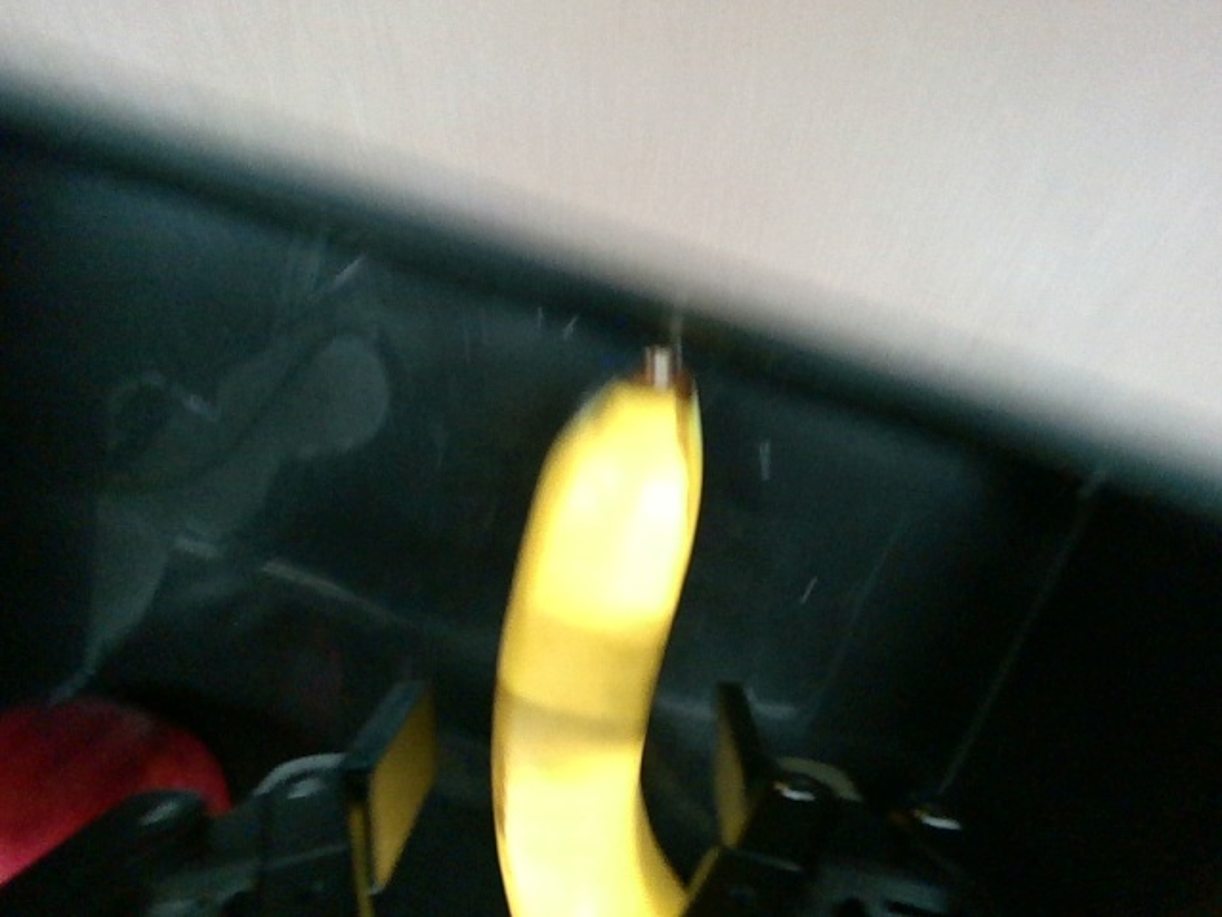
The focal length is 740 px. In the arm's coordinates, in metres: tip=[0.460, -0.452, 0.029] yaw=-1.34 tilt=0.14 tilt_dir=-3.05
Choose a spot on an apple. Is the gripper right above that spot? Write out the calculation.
Apple: at (79, 755)
Going straight down, the gripper lands at: (570, 746)
Error right in the image ~ -0.110 m
Error up in the image ~ -0.001 m
Image right, in the arm's axes = (cos(yaw), sin(yaw)) = (cos(-1.34), sin(-1.34)) = (0.229, -0.973)
Image up, in the arm's axes = (-sin(yaw), cos(yaw)) = (0.973, 0.229)
Move = error right * image right + error up * image up = -0.110 * (0.229, -0.973) + (-0.001) * (0.973, 0.229) = (-0.026, 0.107) m
Target = tip + move = (0.460, -0.452) + (-0.026, 0.107) = (0.434, -0.345) m
Distance to move = sqrt((-0.026)**2 + 0.107**2) = 0.110 m
Lined up (within 0.02 m)? 0.110 >= 0.02, so no
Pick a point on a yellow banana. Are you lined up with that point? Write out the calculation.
Yellow banana: at (604, 554)
Going straight down, the gripper lands at: (570, 746)
Error right in the image ~ 0.009 m
Error up in the image ~ 0.049 m
Image right, in the arm's axes = (cos(yaw), sin(yaw)) = (cos(-1.34), sin(-1.34)) = (0.229, -0.973)
Image up, in the arm's axes = (-sin(yaw), cos(yaw)) = (0.973, 0.229)
Move = error right * image right + error up * image up = 0.009 * (0.229, -0.973) + 0.049 * (0.973, 0.229) = (0.050, 0.002) m
Target = tip + move = (0.460, -0.452) + (0.050, 0.002) = (0.510, -0.450) m
Distance to move = sqrt(0.050**2 + 0.002**2) = 0.050 m
Lined up (within 0.02 m)? 0.050 >= 0.02, so no
